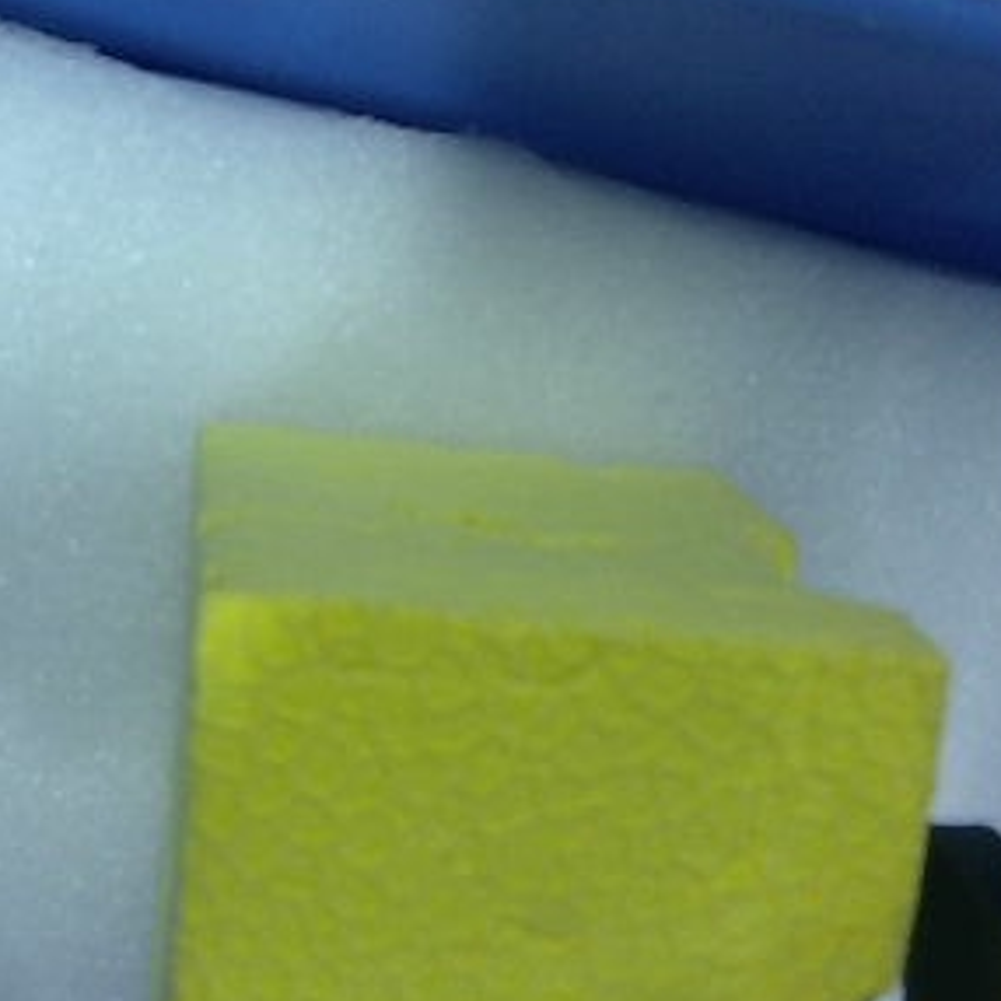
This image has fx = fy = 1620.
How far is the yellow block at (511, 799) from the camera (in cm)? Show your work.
Real span ≈ 5.7 cm
Endpoints: (190, 776), (923, 830)
Span in pixels = sqrt((923 - 190)^2 + (830 - 776)^2) = 735 px
Distance = focal length * real span / span in pixels = 1620 * 5.7 / 735 = 12.6 cm
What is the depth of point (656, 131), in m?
0.18
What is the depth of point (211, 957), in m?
0.12
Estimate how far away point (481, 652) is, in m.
0.12
